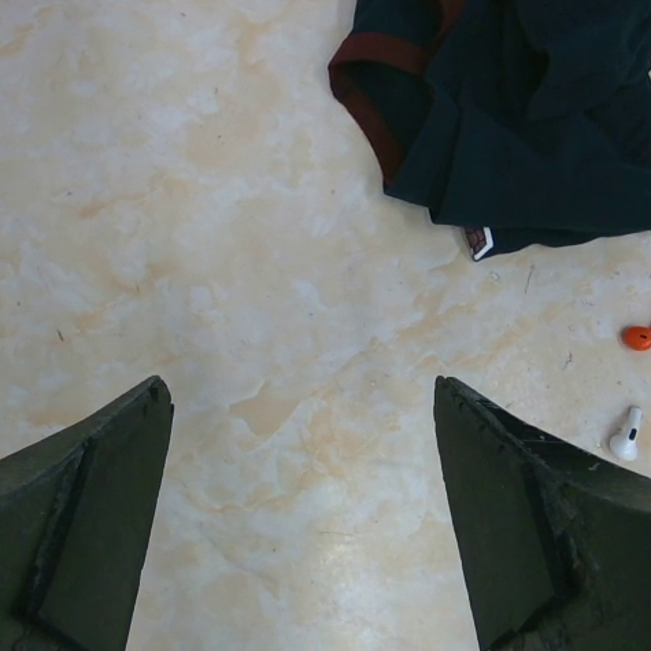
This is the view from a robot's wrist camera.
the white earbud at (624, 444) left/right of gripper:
right
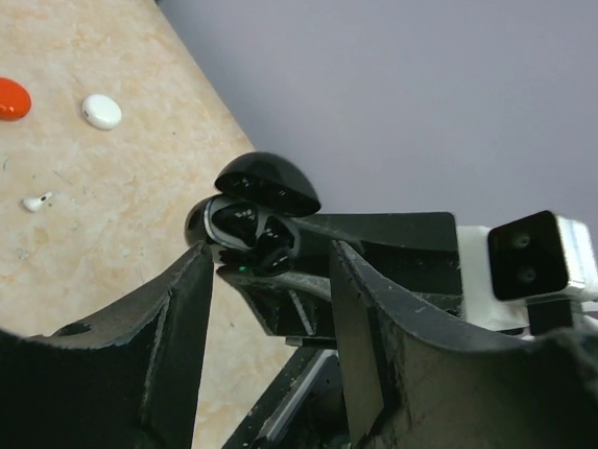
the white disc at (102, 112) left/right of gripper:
left
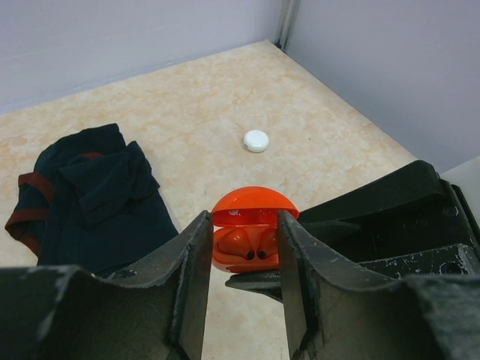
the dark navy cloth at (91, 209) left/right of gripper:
left
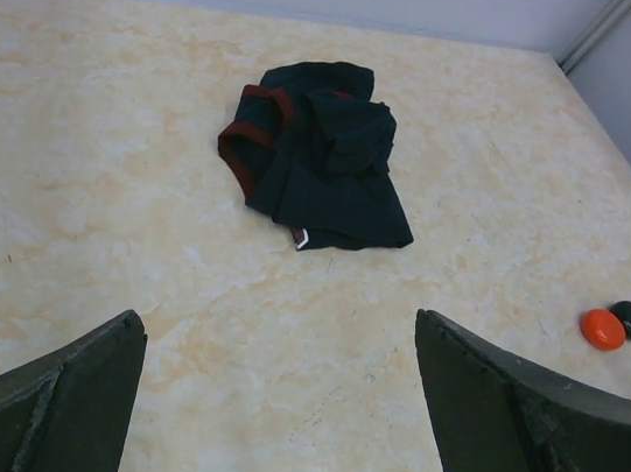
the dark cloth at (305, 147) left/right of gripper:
right
